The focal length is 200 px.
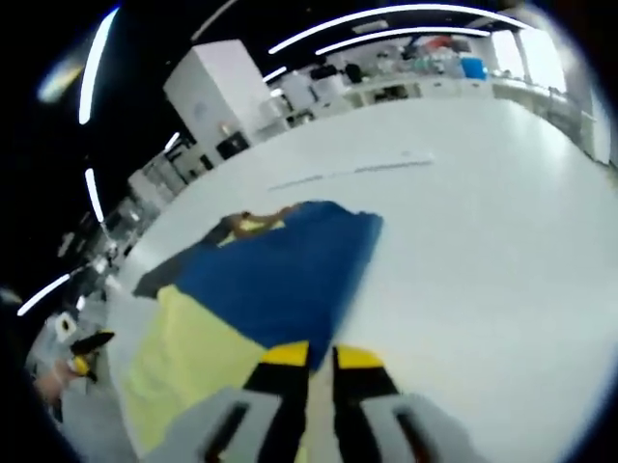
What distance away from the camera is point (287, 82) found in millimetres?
1667

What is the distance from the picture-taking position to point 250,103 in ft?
7.17

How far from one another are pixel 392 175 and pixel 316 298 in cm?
19.6

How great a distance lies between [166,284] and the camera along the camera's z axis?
0.32 meters

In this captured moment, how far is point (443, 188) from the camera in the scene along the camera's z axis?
190 mm

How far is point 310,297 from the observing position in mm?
159

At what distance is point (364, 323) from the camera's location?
0.14 metres

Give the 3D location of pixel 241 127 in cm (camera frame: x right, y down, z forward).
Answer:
(-99.6, -158.8, 215.9)

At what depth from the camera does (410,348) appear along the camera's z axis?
0.11 metres

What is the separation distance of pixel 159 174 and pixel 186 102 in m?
3.41

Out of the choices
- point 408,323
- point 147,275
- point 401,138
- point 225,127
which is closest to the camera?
point 408,323

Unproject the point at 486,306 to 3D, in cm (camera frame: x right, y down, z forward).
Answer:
(11.5, 3.9, 9.9)

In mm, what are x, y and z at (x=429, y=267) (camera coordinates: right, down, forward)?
(87, 15, 141)

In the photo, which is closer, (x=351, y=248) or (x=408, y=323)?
(x=408, y=323)

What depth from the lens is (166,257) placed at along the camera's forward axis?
1.422 ft

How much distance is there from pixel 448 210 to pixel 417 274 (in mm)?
82

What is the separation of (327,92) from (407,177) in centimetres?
215.4

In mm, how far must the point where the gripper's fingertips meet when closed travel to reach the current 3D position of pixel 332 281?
45

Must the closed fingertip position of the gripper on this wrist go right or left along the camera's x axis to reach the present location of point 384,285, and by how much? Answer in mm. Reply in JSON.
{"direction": "right", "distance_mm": 40}

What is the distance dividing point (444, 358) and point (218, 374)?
180mm

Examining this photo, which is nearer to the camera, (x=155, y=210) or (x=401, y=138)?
(x=401, y=138)

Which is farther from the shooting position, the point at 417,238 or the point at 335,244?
the point at 335,244

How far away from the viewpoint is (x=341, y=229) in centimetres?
20.1

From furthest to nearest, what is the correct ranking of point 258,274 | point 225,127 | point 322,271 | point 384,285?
point 225,127 > point 258,274 > point 322,271 > point 384,285

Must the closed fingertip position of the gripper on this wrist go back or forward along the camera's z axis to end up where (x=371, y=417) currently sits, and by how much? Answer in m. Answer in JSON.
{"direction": "back", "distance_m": 0.078}

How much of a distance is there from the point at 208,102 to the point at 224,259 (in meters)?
2.91

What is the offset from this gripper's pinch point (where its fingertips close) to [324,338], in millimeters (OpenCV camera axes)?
(-7, 6, 3)
